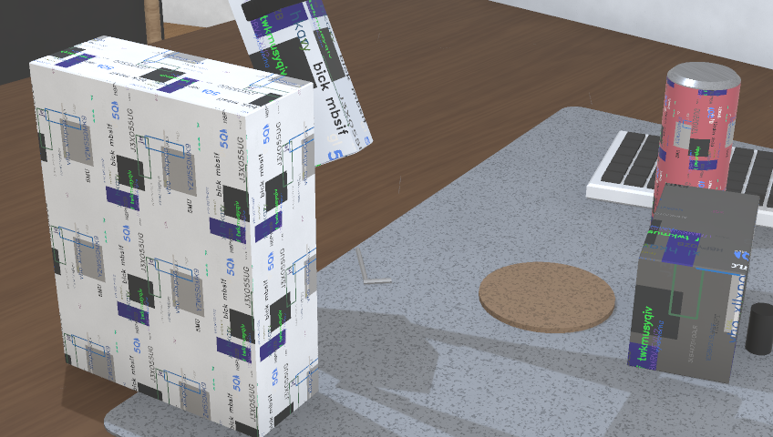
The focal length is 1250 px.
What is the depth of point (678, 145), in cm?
92.0
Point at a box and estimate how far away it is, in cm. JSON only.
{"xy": [693, 282], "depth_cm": 76.3}
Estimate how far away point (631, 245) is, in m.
0.96
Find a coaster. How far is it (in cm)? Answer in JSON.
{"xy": [546, 297], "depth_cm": 87.4}
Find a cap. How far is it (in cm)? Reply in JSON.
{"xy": [760, 330], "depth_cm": 80.7}
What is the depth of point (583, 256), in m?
0.94
